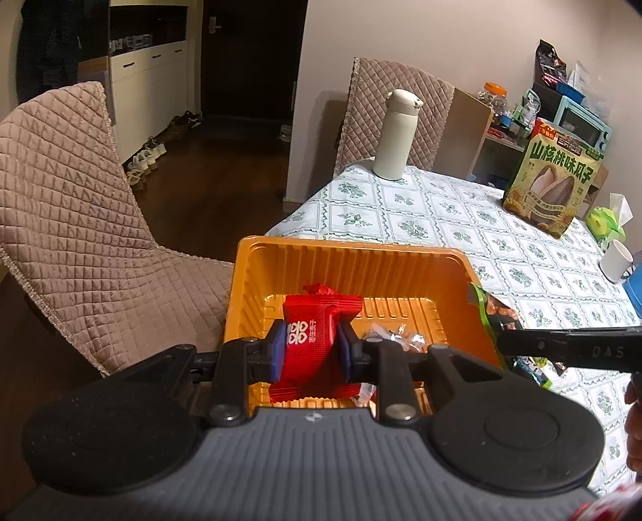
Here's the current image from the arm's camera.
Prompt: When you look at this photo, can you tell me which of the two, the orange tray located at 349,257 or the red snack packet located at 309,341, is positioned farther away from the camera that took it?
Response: orange tray

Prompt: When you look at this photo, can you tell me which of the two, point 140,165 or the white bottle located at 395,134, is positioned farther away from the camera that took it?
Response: point 140,165

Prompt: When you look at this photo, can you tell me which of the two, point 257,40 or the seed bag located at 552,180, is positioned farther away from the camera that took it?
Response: point 257,40

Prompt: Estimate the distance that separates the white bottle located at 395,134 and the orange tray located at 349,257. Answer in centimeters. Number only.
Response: 33.9

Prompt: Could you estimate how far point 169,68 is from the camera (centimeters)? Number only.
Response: 200.1

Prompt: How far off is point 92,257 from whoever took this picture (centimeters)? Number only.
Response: 56.4

